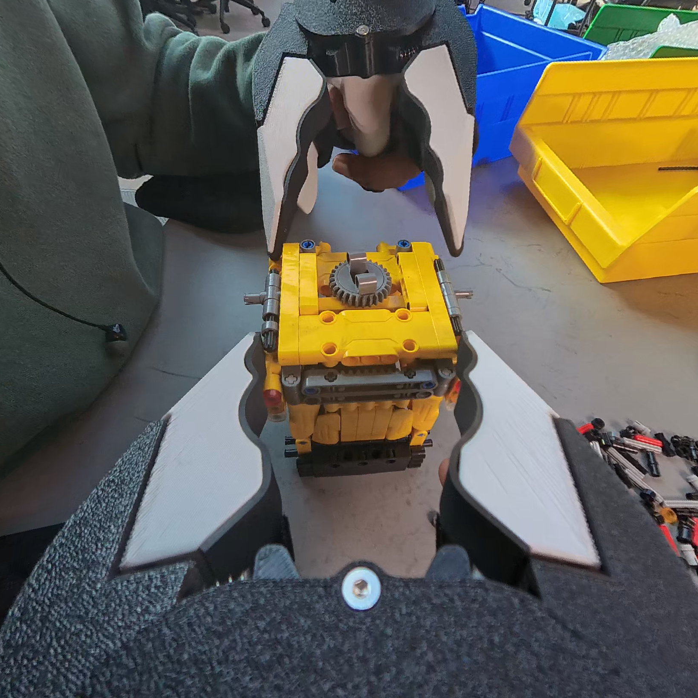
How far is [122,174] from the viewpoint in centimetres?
36.1

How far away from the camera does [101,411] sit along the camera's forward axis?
23.3 cm

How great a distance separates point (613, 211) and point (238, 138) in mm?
395

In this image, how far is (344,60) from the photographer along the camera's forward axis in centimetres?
18.7

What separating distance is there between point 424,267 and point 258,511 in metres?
0.127

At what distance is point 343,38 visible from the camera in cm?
18.0

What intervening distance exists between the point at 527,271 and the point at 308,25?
9.96 inches

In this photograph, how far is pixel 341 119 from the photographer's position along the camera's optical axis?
8.75 inches

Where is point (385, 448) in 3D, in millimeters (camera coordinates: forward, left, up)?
(184, -21, -55)

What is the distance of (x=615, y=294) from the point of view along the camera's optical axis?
305mm

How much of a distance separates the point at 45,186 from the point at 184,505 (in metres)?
0.233

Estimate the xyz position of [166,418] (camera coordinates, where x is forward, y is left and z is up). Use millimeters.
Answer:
(90, 46, -18)

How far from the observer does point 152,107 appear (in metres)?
0.321

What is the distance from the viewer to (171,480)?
0.073 m

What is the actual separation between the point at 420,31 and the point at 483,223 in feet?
0.721

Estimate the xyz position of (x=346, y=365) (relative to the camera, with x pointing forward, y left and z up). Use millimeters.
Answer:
(133, 0, -7)

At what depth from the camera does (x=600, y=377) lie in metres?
0.251

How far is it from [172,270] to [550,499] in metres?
0.332
